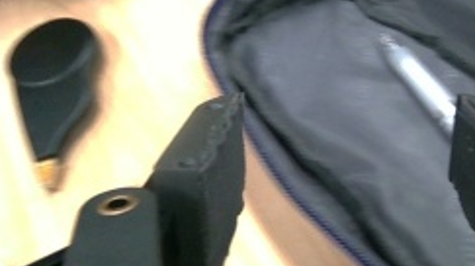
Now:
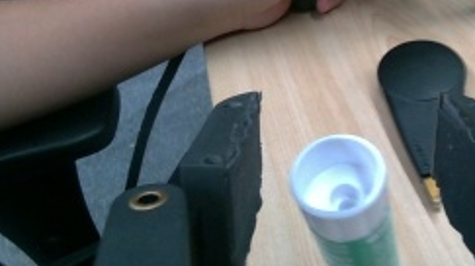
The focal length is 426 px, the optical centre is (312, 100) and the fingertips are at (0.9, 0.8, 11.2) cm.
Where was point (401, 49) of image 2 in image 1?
[36, 33]
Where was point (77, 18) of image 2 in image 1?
out of view
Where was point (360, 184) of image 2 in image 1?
out of view
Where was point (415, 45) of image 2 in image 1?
[49, 26]
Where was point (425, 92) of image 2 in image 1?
[51, 76]
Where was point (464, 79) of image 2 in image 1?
[92, 54]
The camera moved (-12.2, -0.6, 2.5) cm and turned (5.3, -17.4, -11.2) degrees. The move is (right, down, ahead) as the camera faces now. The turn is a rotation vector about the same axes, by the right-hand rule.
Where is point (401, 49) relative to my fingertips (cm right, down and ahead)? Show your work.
Match in image 1: (36, 33)
Lens distortion: small
Without the rotation = (36, 33) rotated by (-5.3, 17.4, 11.2) degrees = (207, 45)
Shift in x = 207 - 401 = -194 px
Pixels from centre = 207 - 312 = -105 px
Depth = (focal length × move right - pixels from centre × move ahead) / shift = (426 × (-12.2) - (-105) × 2.5) / (-194) = (-5197.2 - (-262.5)) / (-194) = -4934.7 / (-194) = 25.4 cm
Right of the camera = (x - centre x) × depth / focal length = (401 - 312) × 25.4 / 426 = 5.3 cm
Down from the camera = (y - centre y) × depth / focal length = (49 - 100) × 25.4 / 426 = -3.0 cm
Offset = (right, down, depth) - fingertips = (5.3, -3.0, 25.4) - (0.9, 0.8, 11.2) = (4.4, -3.8, 14.2) cm
Would the fingertips close on that exact spot? no
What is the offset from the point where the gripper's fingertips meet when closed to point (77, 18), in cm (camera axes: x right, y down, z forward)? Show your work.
Match in image 1: out of view, so can't triangulate
Estimated depth ≈ 28.1 cm
Right of the camera ≈ -15.7 cm
Down from the camera ≈ -5.5 cm
Offset = (right, down, depth) - fingertips = (-15.7, -5.5, 28.1) - (0.9, 0.8, 11.2) = (-16.6, -6.3, 16.9) cm
Would the fingertips close on that exact spot? no
